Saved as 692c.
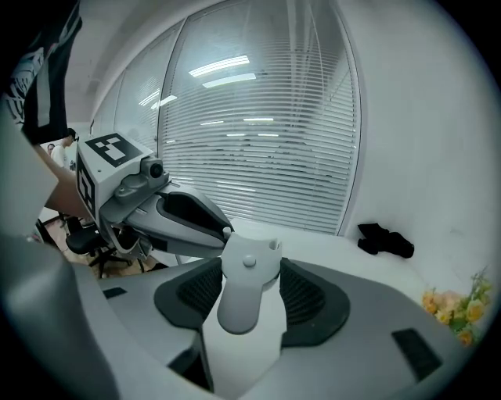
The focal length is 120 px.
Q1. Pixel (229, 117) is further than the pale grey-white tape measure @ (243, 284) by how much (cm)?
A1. 39.9cm.

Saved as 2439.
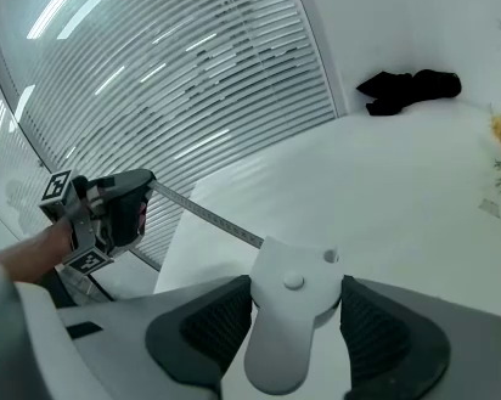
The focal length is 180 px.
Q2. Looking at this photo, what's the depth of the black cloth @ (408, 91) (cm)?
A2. 33.6cm.

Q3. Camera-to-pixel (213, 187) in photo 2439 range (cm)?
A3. 52.2cm.

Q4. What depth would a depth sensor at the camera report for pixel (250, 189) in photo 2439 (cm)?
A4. 41.5cm.

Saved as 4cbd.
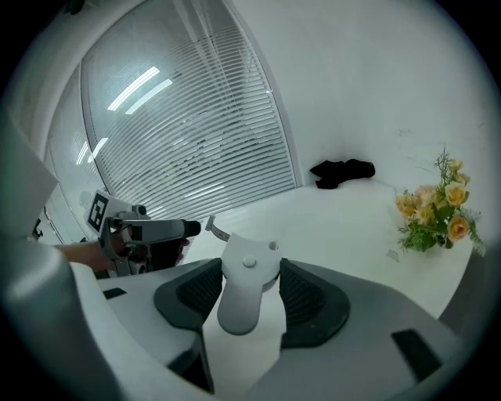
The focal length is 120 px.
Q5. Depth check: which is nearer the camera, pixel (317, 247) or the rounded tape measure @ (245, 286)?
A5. The rounded tape measure @ (245, 286).

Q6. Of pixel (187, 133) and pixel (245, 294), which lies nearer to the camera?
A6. Pixel (245, 294).

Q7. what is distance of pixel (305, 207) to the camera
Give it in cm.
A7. 39.7cm.

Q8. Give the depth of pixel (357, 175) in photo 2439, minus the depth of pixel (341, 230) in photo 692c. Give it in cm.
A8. -17.3cm.

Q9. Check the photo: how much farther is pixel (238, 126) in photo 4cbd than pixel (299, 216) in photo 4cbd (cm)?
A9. 9.9cm.

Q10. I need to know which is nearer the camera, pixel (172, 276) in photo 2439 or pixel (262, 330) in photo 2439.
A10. Pixel (262, 330) in photo 2439.

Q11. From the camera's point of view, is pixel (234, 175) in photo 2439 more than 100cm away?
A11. No.

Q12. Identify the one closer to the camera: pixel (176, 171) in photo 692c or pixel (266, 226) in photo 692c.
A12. Pixel (266, 226) in photo 692c.

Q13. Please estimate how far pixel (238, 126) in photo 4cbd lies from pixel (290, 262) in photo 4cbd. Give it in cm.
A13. 53.9cm.

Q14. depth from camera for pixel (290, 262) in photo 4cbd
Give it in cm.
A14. 8.6cm.

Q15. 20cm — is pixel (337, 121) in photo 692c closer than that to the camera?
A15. No.

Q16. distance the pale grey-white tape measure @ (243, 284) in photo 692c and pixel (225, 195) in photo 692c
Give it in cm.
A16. 53.2cm.

